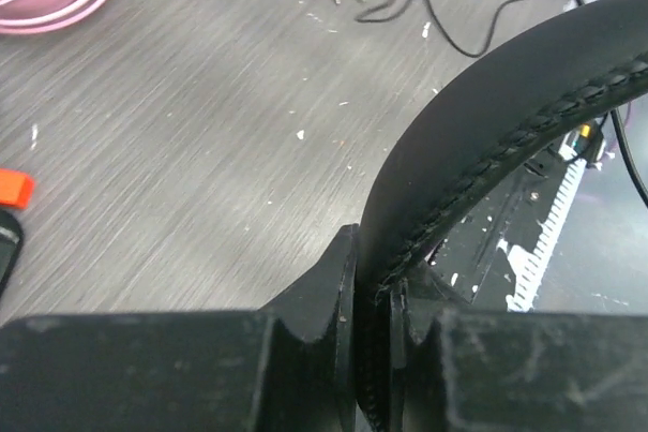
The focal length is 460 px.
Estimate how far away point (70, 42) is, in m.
0.444
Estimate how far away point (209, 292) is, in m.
0.422
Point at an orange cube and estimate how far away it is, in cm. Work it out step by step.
Location: (9, 185)
Edge pixels: (4, 205), (10, 170)
Span in the image = sqrt((10 - 4)**2 + (205 - 170)**2) = 36 px
Actual span ~ 2.8 cm
Distance from the camera = focal length * actual span / span in the image = 460 * 2.8 / 36 = 35.8 cm
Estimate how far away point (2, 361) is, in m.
0.032
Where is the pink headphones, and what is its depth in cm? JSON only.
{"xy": [53, 5], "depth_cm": 41.3}
